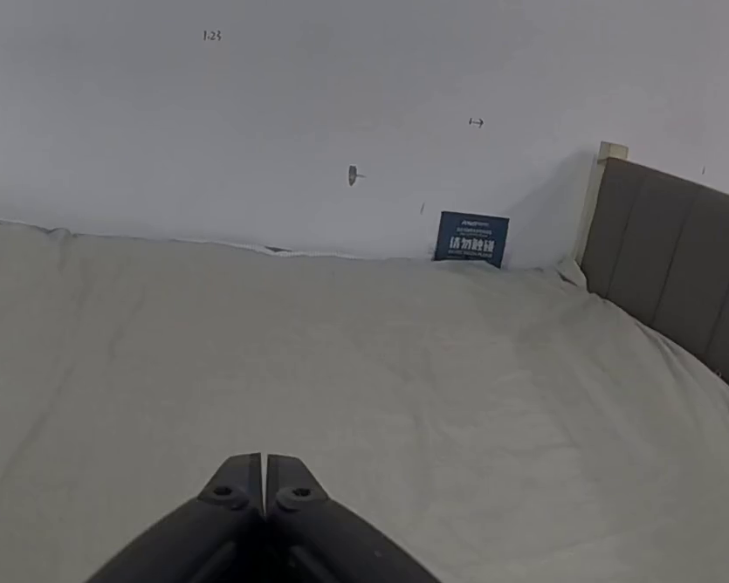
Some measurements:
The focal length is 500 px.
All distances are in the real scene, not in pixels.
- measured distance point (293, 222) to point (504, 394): 0.658 metres
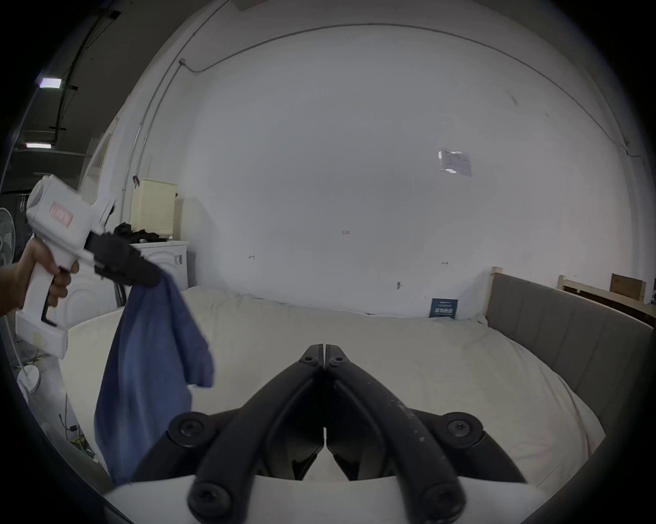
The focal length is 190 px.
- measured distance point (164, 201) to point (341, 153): 1.458 metres
